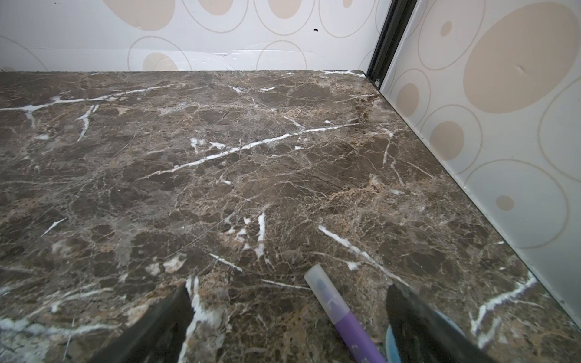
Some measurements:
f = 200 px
What is the separation between the fingertips and the purple pen at <364, 351>? A rough figure will do. 0.08 metres
